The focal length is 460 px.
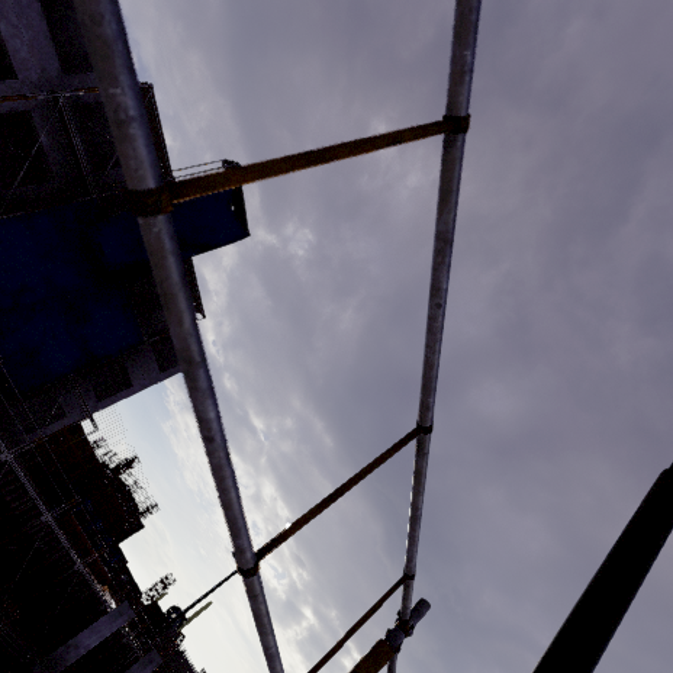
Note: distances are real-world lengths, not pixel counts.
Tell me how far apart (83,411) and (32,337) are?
20.7 ft

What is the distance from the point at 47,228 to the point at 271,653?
80.3 ft

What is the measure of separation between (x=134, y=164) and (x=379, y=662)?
5.36 feet

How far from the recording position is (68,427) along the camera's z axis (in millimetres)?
26309

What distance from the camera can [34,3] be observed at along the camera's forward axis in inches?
786

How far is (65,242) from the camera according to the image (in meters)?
21.8

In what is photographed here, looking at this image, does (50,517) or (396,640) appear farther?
(50,517)

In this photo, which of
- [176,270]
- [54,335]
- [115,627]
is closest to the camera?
[176,270]

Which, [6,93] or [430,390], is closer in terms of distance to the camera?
[430,390]

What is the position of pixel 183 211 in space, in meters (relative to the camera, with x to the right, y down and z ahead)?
(-8.04, -6.44, 25.06)

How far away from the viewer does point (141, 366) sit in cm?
2852

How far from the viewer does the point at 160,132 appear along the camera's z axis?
2333cm

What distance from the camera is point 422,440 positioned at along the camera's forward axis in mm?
1070

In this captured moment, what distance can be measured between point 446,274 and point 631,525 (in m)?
4.99

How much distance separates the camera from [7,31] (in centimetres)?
1963

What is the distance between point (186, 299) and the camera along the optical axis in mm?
503

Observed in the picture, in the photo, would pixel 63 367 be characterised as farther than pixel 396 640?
Yes

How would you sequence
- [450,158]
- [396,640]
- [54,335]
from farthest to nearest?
1. [54,335]
2. [396,640]
3. [450,158]

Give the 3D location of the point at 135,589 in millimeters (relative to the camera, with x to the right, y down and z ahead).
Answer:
(-21403, 26957, 46454)

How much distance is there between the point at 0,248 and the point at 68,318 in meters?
4.16

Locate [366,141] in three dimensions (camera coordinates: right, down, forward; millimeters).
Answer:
(37, -245, 622)

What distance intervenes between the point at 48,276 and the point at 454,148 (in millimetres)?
25062

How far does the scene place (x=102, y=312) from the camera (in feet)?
78.7
